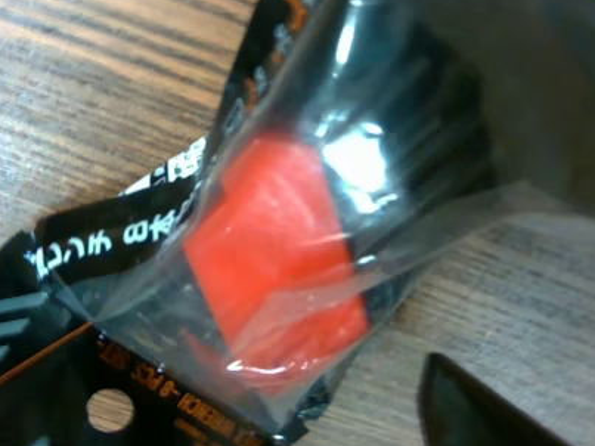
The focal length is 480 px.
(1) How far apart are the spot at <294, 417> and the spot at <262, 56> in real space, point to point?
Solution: ~2.8 inches
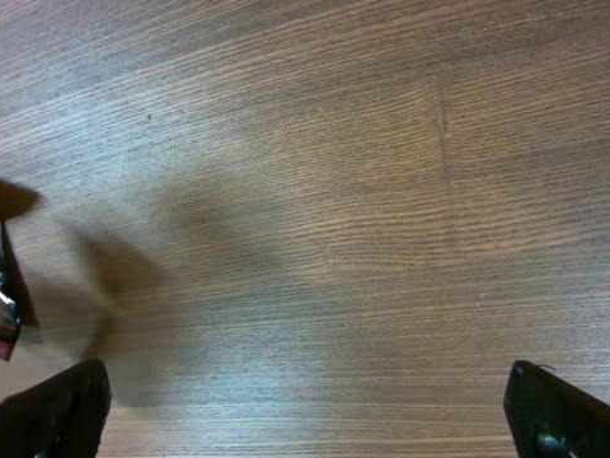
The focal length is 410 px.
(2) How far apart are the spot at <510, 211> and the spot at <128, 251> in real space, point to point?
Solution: ~9.6 inches
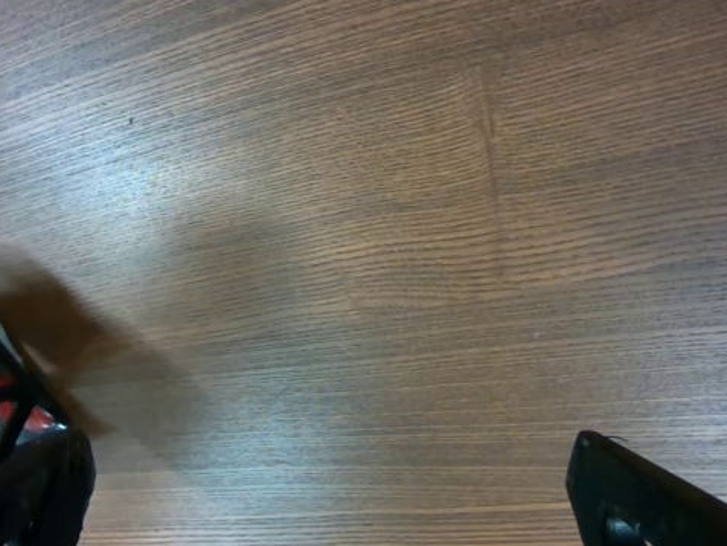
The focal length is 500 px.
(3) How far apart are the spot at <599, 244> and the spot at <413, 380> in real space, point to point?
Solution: ~4.3 inches
